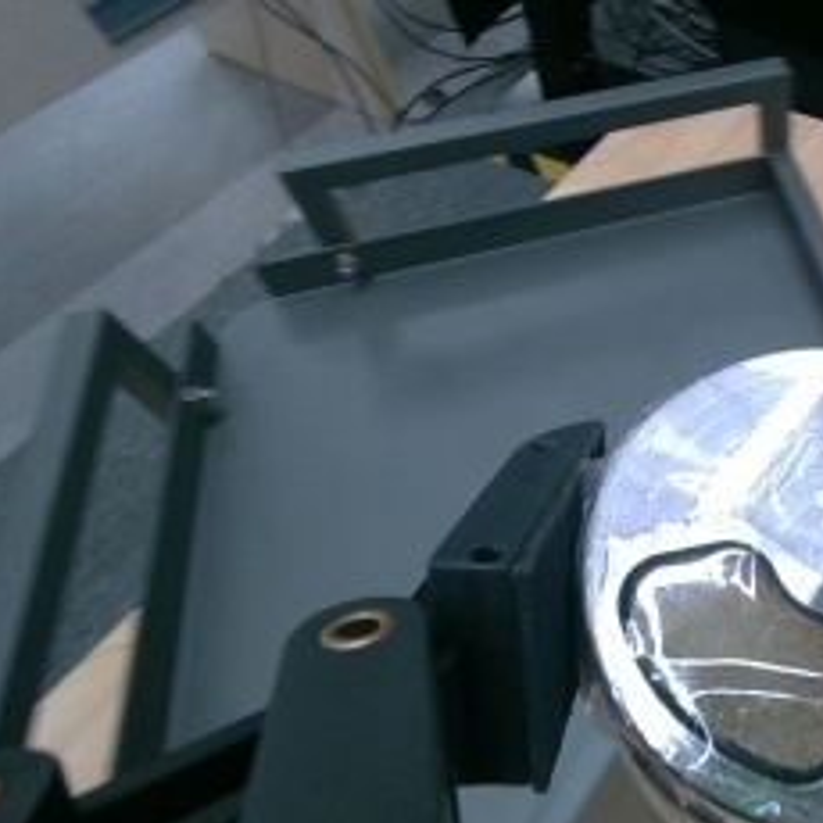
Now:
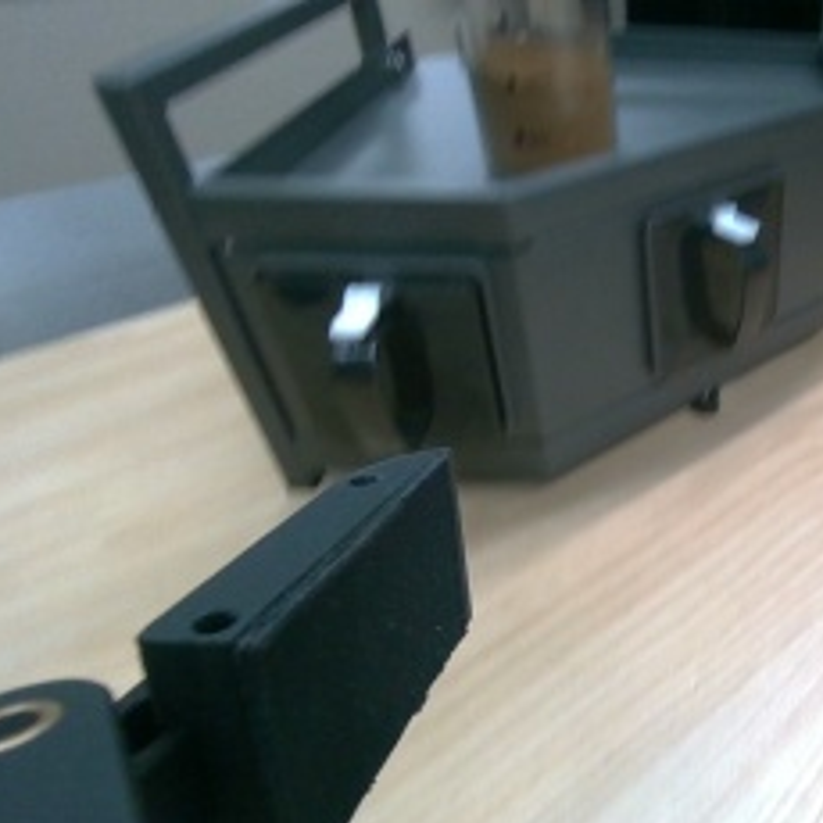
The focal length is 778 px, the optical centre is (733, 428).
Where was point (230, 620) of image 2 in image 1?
on the gripper
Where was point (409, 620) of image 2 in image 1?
on the gripper
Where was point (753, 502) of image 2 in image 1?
out of view
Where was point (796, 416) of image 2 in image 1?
out of view
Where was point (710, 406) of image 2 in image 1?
hidden
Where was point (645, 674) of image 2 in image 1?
out of view
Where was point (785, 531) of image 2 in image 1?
out of view
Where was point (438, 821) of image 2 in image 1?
out of view
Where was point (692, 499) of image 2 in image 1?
hidden
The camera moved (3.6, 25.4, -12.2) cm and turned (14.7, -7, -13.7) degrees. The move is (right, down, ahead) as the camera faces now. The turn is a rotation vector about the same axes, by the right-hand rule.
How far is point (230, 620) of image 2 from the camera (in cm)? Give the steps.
In image 1: it moves with the camera, so can't triangulate
Depth ≈ 6.0 cm
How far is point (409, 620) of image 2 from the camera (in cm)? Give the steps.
In image 1: it moves with the camera, so can't triangulate
Depth ≈ 8.1 cm
